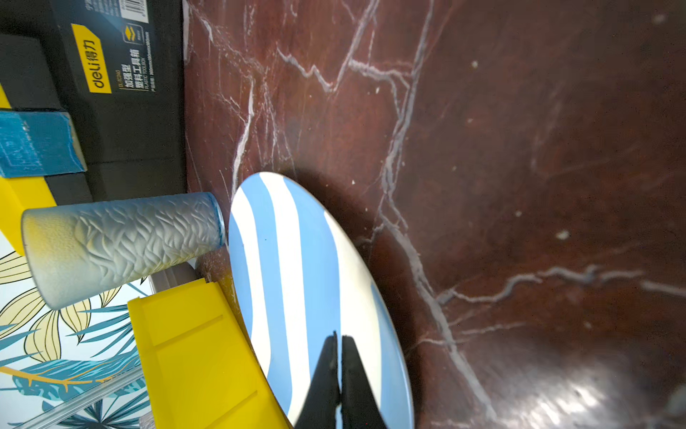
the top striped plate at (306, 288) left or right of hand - Left.
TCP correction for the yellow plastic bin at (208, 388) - Left: 12.6 centimetres / down: 16.9 centimetres.
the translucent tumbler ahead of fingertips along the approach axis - 10.6 centimetres.
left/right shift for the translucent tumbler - Left: 19.8 centimetres.
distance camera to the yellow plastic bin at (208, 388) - 24.0 centimetres.
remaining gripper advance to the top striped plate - 5.9 centimetres.
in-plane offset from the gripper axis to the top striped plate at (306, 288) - Left: 1.9 centimetres / down: 2.8 centimetres.
